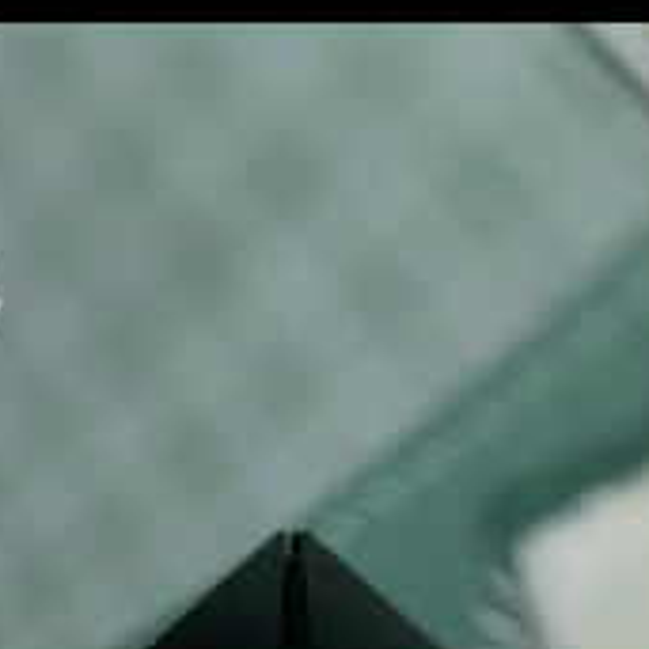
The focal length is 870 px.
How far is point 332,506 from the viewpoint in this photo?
0.490 metres

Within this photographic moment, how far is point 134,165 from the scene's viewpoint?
0.546m

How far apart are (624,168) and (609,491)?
0.527 feet

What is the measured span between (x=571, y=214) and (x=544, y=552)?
0.173 meters

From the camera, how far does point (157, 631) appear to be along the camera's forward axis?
1.715ft

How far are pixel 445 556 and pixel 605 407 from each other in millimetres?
113

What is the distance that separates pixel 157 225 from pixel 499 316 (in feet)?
0.713

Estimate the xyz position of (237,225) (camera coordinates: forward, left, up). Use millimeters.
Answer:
(521, 52, 59)

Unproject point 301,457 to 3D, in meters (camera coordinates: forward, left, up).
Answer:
(0.499, 0.013, -0.077)

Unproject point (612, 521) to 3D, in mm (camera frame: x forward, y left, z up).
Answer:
(431, -142, -98)

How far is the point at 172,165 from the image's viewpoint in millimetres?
537

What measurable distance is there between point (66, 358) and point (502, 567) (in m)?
0.304

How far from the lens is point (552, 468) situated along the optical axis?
446mm

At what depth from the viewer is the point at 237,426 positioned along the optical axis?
51.5 centimetres

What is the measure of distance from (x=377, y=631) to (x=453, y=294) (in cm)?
34.6

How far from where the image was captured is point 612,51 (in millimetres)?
456

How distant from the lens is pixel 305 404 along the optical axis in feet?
1.643

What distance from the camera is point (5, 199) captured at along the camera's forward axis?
58.0cm
